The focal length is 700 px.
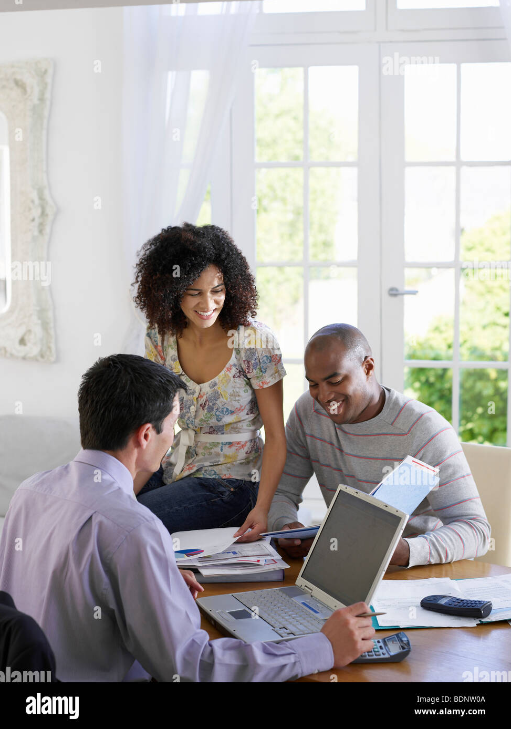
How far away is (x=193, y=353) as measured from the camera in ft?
7.30

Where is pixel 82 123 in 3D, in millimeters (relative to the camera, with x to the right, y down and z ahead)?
(-822, -1144, 3342)

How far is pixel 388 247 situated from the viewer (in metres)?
3.22

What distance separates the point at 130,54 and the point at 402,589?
2.69 metres

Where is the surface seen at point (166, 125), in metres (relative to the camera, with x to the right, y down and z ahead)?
(-0.40, -1.08, 3.17)

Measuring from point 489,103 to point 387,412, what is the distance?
1.93m

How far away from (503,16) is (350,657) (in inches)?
110

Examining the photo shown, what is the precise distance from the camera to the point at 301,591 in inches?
55.5

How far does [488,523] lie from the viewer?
5.98 feet

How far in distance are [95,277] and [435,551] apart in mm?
2327

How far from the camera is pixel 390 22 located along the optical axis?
3.13 metres

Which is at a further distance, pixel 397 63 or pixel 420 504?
pixel 397 63

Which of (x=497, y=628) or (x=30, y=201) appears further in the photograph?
(x=30, y=201)

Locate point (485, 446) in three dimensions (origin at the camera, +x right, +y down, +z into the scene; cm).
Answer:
(70, 25, 214)

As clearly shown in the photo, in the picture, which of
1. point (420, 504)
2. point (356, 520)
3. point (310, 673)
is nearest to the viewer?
point (310, 673)

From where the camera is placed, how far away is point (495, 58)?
122 inches

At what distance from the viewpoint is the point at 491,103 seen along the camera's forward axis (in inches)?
122

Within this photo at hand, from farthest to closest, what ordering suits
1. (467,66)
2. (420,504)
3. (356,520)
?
(467,66), (420,504), (356,520)

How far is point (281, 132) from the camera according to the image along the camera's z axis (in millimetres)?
3229

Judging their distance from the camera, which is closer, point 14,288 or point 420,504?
point 420,504

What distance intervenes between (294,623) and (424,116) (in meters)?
2.55

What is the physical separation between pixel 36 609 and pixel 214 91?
255cm

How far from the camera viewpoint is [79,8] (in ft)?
10.4
